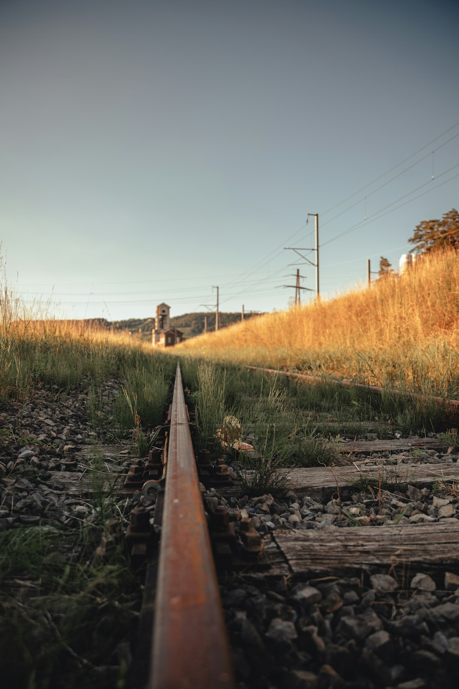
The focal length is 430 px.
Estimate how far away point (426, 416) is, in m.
0.640
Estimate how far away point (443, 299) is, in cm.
74.8
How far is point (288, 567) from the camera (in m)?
0.578
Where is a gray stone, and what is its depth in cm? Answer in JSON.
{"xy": [359, 625], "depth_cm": 57.1}
